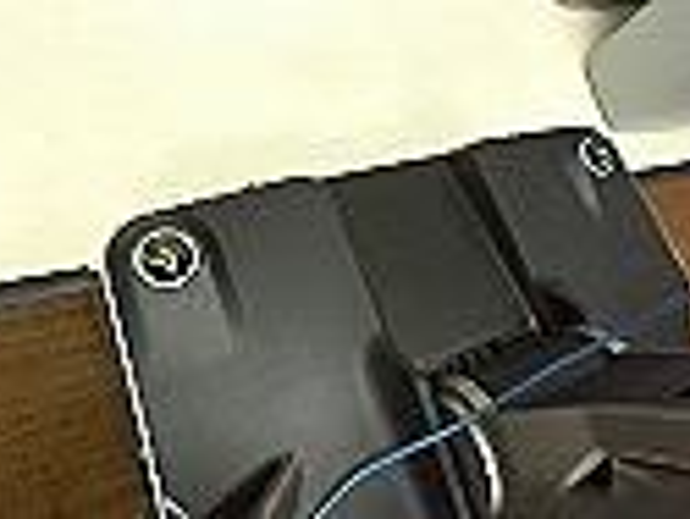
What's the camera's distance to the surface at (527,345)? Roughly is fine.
It's about 48 cm away.
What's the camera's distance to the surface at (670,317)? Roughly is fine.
It's about 58 cm away.
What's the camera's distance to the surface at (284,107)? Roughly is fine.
It's about 82 cm away.
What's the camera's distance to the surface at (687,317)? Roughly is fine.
It's about 59 cm away.
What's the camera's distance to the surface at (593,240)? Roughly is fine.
It's about 59 cm away.
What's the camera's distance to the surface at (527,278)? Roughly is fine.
It's about 55 cm away.
